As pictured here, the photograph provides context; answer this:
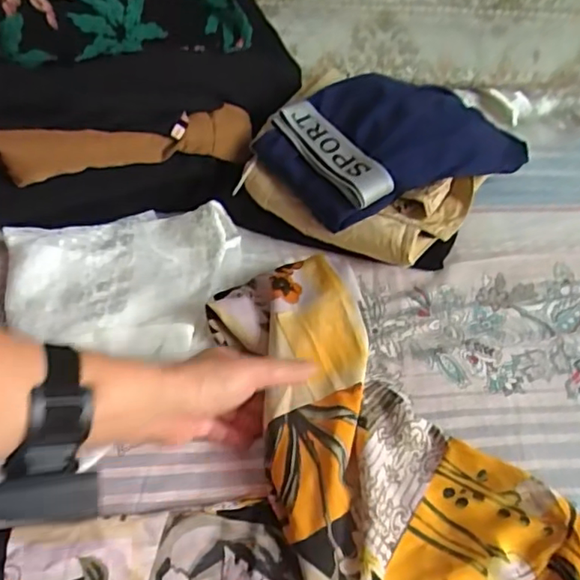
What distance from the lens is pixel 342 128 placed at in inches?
23.54

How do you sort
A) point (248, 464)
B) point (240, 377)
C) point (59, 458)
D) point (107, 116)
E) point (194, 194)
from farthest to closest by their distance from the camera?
point (194, 194) > point (107, 116) > point (248, 464) > point (240, 377) > point (59, 458)

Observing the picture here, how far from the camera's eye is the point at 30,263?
0.567 meters

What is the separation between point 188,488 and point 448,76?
0.620m

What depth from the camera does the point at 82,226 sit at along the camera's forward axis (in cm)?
60.3

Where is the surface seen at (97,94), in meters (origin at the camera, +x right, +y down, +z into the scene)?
(-0.181, -0.183, 0.531)

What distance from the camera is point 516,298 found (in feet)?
1.858

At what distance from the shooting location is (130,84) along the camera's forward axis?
545 mm

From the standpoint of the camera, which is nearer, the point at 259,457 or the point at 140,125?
the point at 259,457

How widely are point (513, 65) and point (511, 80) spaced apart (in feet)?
0.071

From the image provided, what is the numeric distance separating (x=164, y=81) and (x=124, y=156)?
0.278 ft

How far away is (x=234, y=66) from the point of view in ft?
2.057

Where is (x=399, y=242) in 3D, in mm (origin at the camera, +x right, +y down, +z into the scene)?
(106, -46, 549)

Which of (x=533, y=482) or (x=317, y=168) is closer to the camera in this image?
(x=533, y=482)

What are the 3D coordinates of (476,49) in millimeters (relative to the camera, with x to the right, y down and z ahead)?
(243, -313, 741)

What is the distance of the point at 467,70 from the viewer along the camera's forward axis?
75.8 cm

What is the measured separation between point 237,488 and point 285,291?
174mm

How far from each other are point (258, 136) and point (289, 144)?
4.0 cm

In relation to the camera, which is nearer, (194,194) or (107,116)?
(107,116)

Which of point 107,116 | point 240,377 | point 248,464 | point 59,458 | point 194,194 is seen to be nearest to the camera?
point 59,458

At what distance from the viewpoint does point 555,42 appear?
72.8cm

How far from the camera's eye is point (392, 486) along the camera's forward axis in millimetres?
433

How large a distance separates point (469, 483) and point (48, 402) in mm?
310
